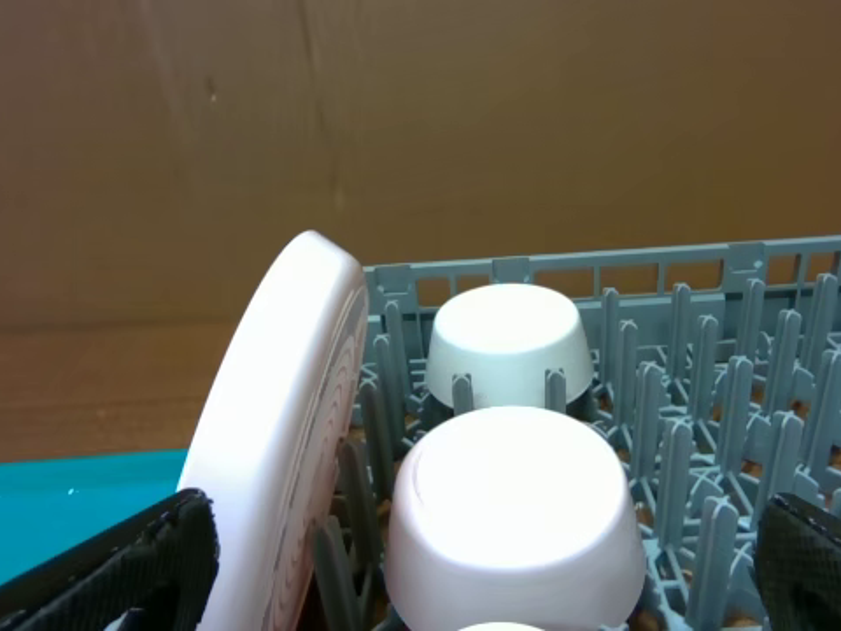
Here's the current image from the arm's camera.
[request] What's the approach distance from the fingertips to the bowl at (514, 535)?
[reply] 8.6 centimetres
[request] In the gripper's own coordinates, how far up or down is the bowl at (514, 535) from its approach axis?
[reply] 9.1 centimetres down
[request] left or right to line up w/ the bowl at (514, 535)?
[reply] Right
